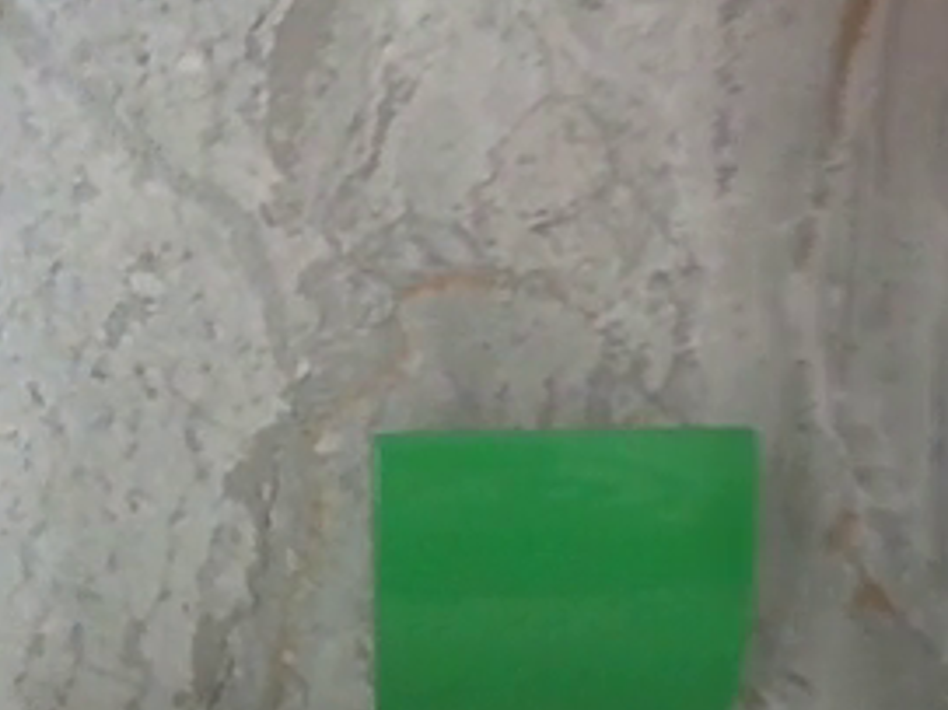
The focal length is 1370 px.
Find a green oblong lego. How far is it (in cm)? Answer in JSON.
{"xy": [564, 571], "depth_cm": 11.3}
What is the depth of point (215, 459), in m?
0.136
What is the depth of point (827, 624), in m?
0.144
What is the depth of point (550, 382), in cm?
14.2
